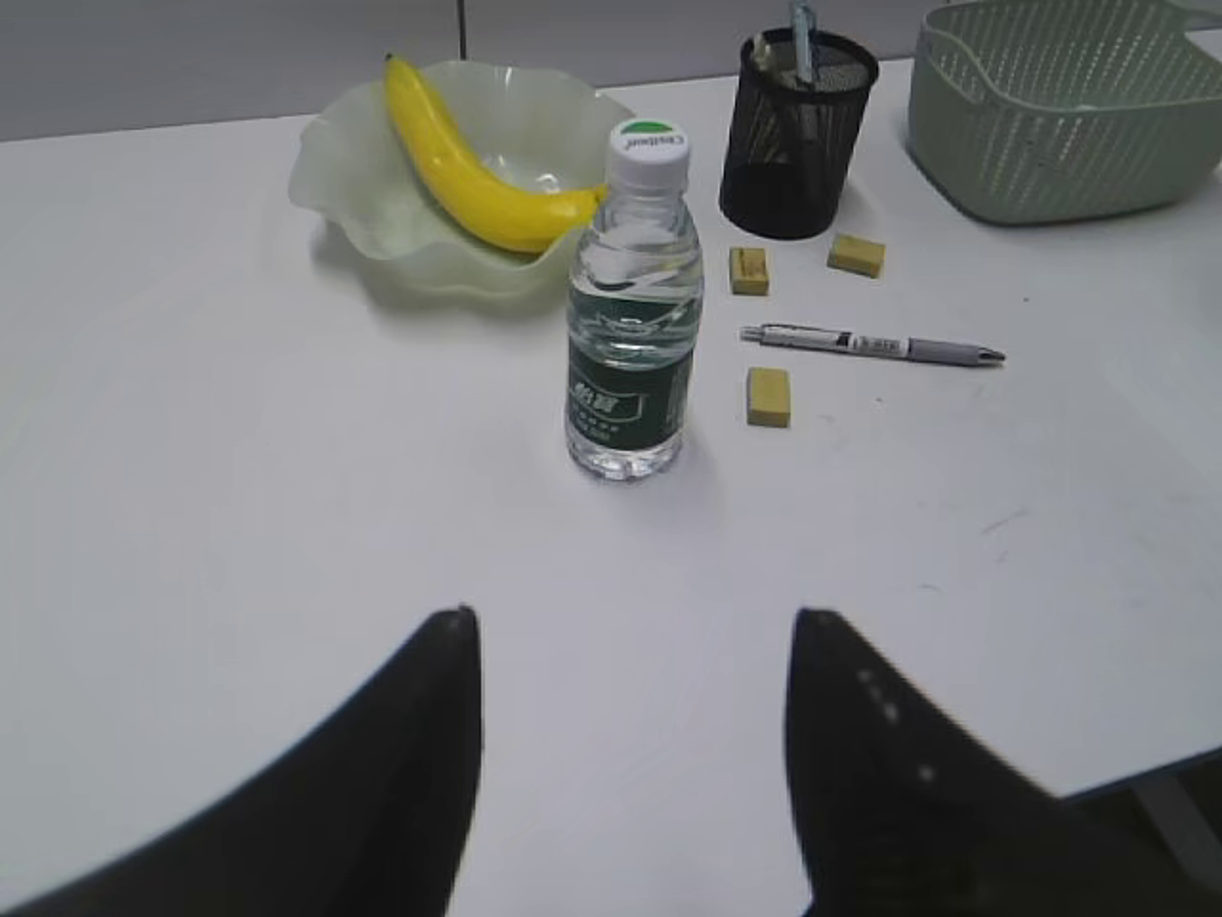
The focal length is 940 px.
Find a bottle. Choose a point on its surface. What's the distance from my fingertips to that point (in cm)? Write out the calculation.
Where the fingertips would meet: at (633, 701), depth ~ 12.0 cm
Bottle: at (634, 327), depth ~ 38.5 cm
Ahead = object depth - fingertip depth = 38.5 - 12.0 = 26.5 cm
Right of the fingertips ~ 0.7 cm
Down from the fingertips ~ -7.5 cm
Distance = sqrt(ahead**2 + right**2 + down**2) = sqrt(26.5**2 + 0.7**2 + (-7.5)**2) = 27.5 cm
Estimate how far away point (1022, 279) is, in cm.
58.5
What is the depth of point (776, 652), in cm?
39.7
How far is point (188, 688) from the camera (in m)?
0.371
